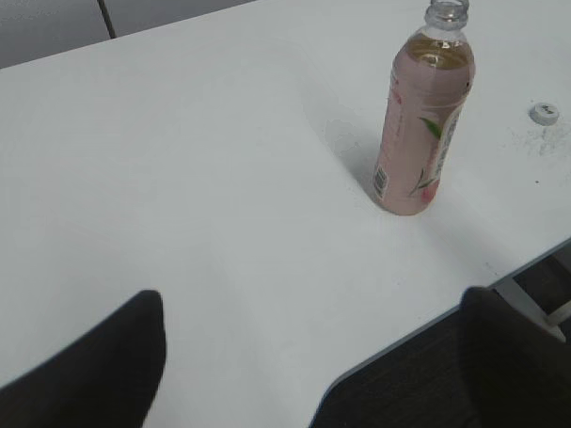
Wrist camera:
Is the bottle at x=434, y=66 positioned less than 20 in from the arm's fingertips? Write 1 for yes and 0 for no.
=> 1
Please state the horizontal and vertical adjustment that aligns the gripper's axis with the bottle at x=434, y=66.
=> right 3.6 in, up 1.5 in
